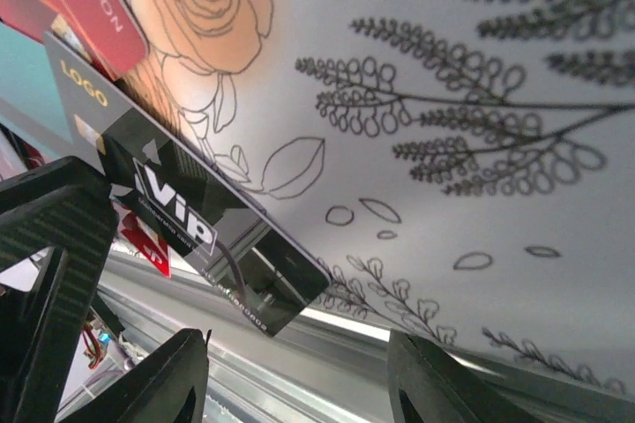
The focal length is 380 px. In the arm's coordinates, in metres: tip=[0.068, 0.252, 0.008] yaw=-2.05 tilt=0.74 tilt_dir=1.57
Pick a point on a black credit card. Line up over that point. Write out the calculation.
Black credit card: at (205, 218)
Going straight down, the gripper lands at: (309, 341)
Offset right in the image ≈ -0.031 m
Offset up in the image ≈ 0.025 m
Image right, in the arm's axes = (cos(yaw), sin(yaw)) = (cos(-2.05), sin(-2.05)) = (-0.461, -0.887)
Image up, in the arm's axes = (-sin(yaw), cos(yaw)) = (0.887, -0.461)
Move = offset right * image right + offset up * image up = -0.031 * (-0.461, -0.887) + 0.025 * (0.887, -0.461) = (0.036, 0.016) m
New position = tip + move = (0.068, 0.252) + (0.036, 0.016) = (0.104, 0.268) m
Distance to move = sqrt(0.036^2 + 0.016^2) = 0.039 m
Lined up before the move (within 0.02 m)? 0.039 >= 0.02, so no
